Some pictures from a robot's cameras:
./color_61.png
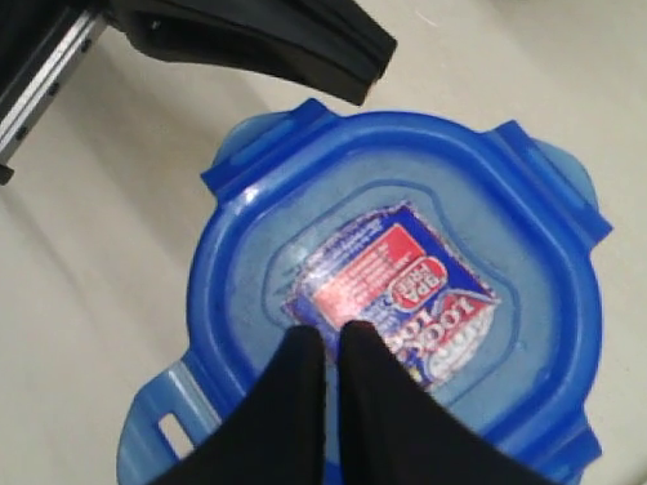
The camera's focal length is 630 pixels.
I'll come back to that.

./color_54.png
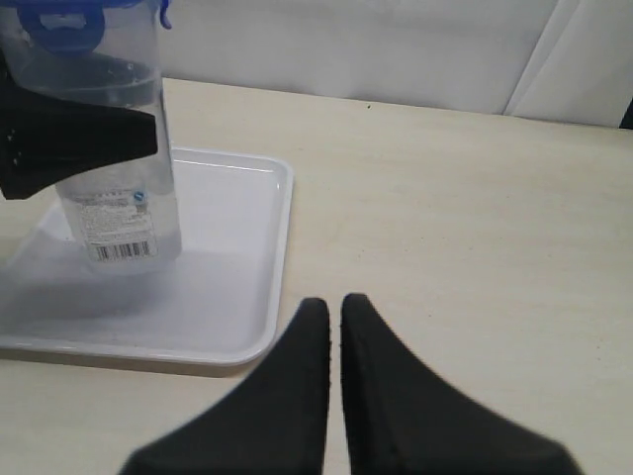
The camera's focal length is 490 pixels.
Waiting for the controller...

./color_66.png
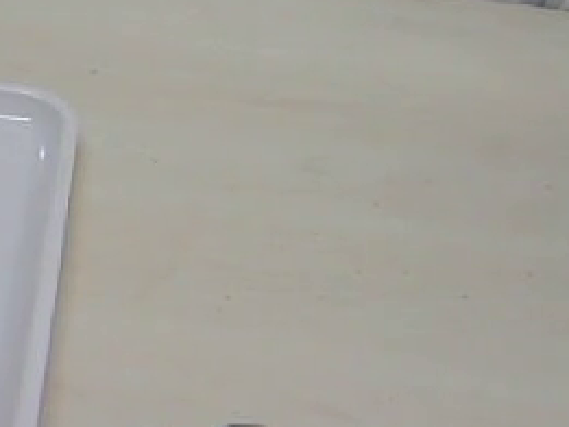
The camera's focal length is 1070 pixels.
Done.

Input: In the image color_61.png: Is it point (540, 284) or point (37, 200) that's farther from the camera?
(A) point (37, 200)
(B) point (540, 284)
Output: A
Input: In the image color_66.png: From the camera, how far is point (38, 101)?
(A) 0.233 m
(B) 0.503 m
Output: B
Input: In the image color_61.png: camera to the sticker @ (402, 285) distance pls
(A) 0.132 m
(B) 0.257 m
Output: A
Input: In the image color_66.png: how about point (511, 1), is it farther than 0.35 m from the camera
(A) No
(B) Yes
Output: B
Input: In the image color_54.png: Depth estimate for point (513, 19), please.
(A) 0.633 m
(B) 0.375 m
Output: A
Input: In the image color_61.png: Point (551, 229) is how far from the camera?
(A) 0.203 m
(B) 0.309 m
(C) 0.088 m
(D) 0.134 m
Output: D
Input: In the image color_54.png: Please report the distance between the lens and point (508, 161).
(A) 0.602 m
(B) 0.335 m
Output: A
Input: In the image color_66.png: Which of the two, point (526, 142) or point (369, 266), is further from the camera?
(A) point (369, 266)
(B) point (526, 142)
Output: B
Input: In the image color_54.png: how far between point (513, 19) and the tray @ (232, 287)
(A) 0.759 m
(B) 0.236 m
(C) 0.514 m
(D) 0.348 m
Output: C
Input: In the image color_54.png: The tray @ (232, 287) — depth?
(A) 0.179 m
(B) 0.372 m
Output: B
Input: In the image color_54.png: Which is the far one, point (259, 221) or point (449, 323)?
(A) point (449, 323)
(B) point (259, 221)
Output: B
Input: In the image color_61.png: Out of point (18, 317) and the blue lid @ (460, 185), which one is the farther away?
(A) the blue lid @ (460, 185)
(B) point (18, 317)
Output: B
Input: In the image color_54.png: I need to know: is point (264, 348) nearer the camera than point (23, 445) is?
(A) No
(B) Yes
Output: A
